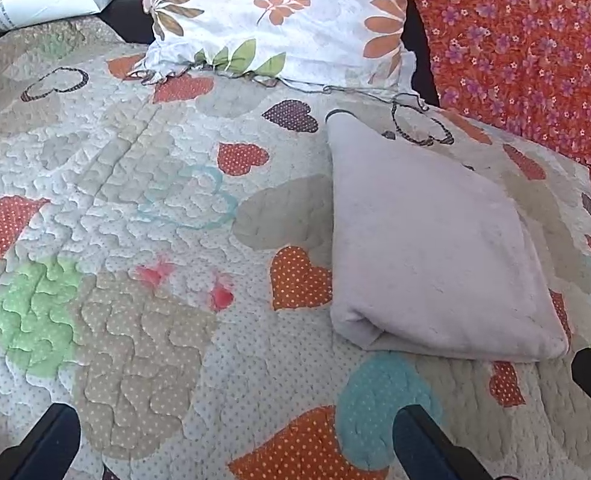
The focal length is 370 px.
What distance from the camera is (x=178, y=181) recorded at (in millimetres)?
349

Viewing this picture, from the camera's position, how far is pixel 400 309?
0.23m

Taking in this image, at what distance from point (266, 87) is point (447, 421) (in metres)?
0.47

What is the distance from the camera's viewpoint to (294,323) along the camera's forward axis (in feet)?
0.84

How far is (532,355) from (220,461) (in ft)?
0.83

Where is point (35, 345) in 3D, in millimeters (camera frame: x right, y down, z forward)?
(-174, 67, 197)

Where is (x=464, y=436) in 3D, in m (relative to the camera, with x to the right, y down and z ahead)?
(0.125, 0.130, 0.215)

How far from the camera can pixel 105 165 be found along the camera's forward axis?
0.34 meters

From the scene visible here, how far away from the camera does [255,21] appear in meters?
0.48

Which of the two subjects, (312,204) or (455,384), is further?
(312,204)

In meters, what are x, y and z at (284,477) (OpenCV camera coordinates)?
(-0.003, 0.138, 0.186)

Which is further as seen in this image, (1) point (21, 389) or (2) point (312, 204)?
(2) point (312, 204)

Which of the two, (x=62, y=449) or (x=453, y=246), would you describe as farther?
(x=453, y=246)

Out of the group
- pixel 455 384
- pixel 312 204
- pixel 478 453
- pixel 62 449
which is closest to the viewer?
pixel 62 449

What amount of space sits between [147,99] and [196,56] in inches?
4.68

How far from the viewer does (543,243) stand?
0.41m

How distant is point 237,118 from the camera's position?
445 mm

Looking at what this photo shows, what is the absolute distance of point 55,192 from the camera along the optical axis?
0.978 feet

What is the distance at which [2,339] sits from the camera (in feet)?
0.63

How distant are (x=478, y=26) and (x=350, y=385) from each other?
63.9 cm

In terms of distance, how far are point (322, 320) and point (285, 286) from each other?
39 mm

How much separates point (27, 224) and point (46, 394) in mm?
162

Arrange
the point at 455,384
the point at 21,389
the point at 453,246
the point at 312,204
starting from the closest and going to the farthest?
the point at 21,389 < the point at 455,384 < the point at 453,246 < the point at 312,204
